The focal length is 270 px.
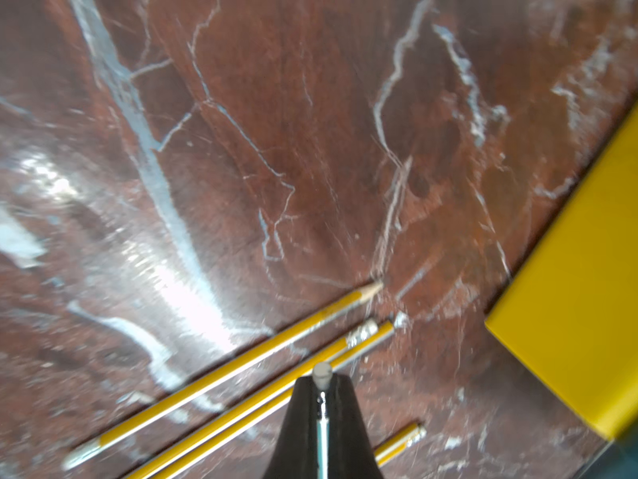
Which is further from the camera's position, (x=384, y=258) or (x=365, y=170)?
(x=384, y=258)

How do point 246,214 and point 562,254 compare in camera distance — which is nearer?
point 246,214

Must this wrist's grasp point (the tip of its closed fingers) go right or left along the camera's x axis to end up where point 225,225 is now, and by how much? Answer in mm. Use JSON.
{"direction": "left", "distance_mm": 41}

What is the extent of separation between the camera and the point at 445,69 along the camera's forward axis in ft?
0.365

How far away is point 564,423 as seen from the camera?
0.303m

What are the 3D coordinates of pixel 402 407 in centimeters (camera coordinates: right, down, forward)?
(6.4, 12.0, 20.4)

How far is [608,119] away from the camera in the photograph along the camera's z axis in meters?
0.144

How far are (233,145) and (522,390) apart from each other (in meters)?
0.311

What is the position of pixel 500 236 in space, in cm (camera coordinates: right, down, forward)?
(10.8, -0.2, 15.8)

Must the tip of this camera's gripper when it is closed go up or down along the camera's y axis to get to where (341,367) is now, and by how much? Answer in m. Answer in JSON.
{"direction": "down", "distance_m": 0.025}

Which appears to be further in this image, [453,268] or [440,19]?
[453,268]

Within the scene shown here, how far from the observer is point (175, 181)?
0.103 meters

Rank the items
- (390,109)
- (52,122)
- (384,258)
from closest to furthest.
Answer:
(52,122) < (390,109) < (384,258)

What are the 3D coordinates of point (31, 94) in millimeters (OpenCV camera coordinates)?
(-88, -41, 83)

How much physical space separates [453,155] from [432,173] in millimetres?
13

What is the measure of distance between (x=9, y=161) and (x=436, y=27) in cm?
15.7

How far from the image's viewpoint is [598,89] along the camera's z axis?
0.442 ft

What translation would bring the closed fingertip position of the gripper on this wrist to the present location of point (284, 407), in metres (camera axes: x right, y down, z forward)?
(-0.023, 0.048, 0.073)

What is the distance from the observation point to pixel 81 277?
0.353 ft

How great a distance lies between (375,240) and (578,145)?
126mm

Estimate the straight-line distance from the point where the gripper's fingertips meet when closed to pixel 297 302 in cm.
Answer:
5.0

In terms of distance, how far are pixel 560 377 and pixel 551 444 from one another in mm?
297

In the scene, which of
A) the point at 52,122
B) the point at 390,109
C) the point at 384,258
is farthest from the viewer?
the point at 384,258

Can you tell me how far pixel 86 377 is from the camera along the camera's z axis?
125mm

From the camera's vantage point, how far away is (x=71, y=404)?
129 mm

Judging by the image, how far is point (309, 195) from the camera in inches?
4.65

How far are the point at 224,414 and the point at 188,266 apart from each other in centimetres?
9.1
